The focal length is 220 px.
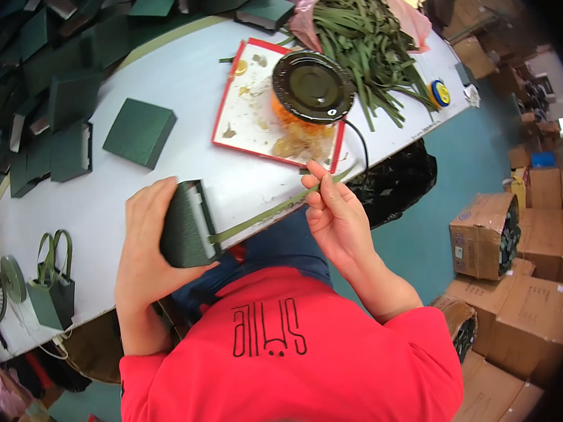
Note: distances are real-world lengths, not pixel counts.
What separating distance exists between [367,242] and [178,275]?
0.23 metres

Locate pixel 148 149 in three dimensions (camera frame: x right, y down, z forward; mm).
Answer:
(-182, -86, 250)

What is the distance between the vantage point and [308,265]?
16.69 inches

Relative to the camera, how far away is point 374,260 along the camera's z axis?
0.862 ft

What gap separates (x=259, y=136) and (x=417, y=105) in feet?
1.26

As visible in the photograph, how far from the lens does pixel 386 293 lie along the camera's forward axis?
0.28 m

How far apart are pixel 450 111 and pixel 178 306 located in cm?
86.6

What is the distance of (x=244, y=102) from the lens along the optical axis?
30.2 centimetres

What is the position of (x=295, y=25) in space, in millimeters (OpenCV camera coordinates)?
(34, -343, 289)

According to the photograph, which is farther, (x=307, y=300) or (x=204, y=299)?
(x=204, y=299)

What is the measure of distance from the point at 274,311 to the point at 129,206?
8.49 inches

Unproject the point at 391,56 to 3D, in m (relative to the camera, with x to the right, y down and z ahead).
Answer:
(0.256, -0.346, 0.348)

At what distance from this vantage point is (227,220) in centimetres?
31.4

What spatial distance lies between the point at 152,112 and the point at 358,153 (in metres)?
0.34

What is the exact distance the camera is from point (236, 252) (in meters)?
0.58

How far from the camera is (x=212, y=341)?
8.20 inches

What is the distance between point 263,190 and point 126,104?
0.26 meters

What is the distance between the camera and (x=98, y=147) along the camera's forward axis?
25.4 cm

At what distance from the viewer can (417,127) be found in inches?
15.15
